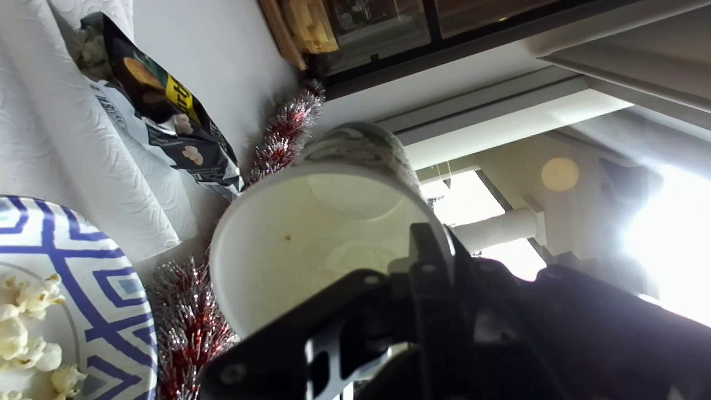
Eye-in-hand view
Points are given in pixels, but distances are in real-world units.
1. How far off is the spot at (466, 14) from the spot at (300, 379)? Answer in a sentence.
Measured in 3D, the distance from the spot at (300, 379) to the spot at (466, 14) is 1671 millimetres.
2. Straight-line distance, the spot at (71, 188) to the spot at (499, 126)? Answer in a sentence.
A string stretched from the spot at (71, 188) to the spot at (499, 126) would measure 1353 millimetres.
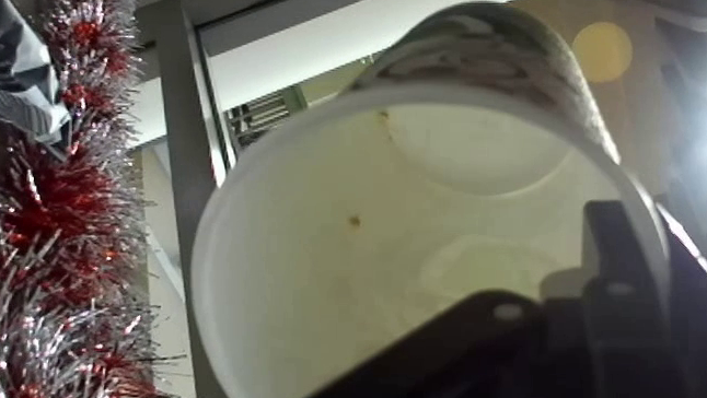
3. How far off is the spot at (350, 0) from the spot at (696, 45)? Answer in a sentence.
Measured in 3D, the distance from the spot at (696, 45) to the spot at (350, 0) is 2760 millimetres.
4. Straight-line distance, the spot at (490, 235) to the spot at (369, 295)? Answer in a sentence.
A string stretched from the spot at (490, 235) to the spot at (369, 295) would measure 34 millimetres.
